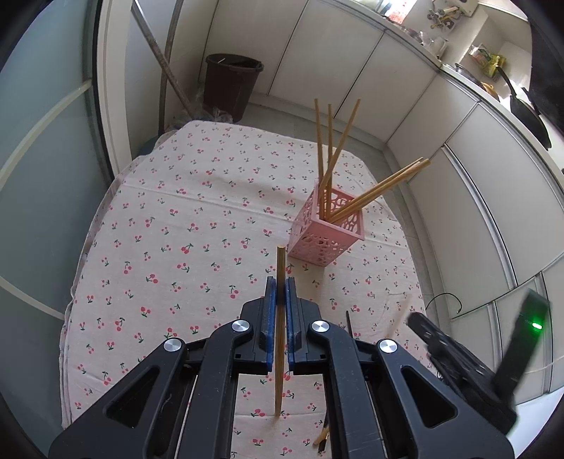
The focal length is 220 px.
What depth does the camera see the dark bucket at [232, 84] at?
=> 0.727 m
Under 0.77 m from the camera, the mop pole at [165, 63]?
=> yes
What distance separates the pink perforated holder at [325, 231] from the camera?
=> 0.271 m
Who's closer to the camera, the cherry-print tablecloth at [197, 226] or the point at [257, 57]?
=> the cherry-print tablecloth at [197, 226]
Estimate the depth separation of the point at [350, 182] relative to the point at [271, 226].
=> 0.134 m
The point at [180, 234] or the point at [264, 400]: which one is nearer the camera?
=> the point at [264, 400]
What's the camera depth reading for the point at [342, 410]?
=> 0.040 m
